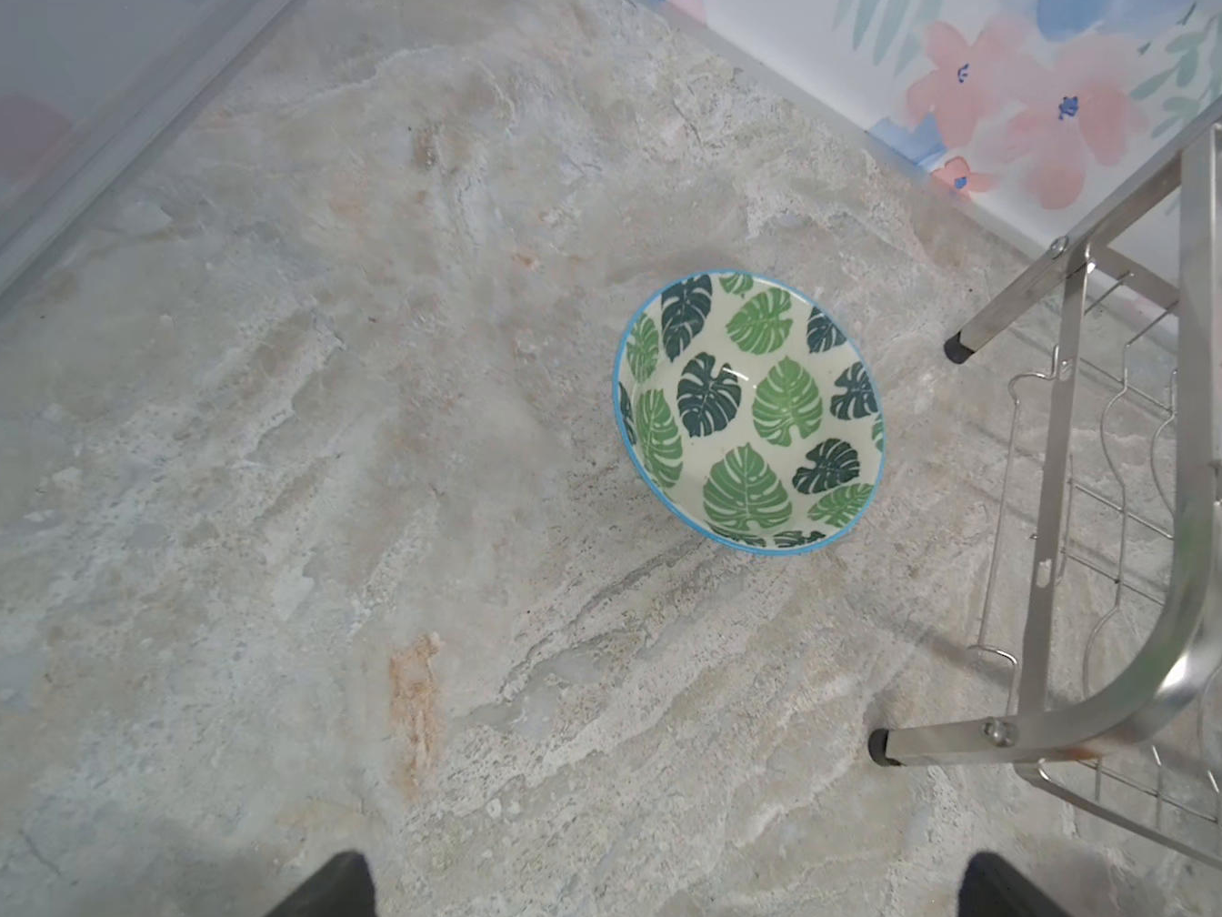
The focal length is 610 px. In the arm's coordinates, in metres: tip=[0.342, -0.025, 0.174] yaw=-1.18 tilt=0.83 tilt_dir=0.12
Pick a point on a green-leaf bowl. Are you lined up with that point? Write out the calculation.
Green-leaf bowl: at (748, 409)
Where the gripper would land if lowered straight down: (552, 806)
Offset right in the picture: about 0.086 m
Offset up in the picture: about 0.170 m
Picture right, in the arm's axes = (cos(yaw), sin(yaw)) = (cos(-1.18), sin(-1.18)) = (0.381, -0.925)
Picture up, in the arm's axes = (-sin(yaw), cos(yaw)) = (0.925, 0.381)
Move = offset right * picture right + offset up * picture up = 0.086 * (0.381, -0.925) + 0.170 * (0.925, 0.381) = (0.190, -0.015) m
Goal = tip + move = (0.342, -0.025) + (0.190, -0.015) = (0.532, -0.040) m
Length of the move = sqrt(0.190^2 + (-0.015)^2) = 0.191 m
Lined up (within 0.02 m)? 0.191 >= 0.02, so no
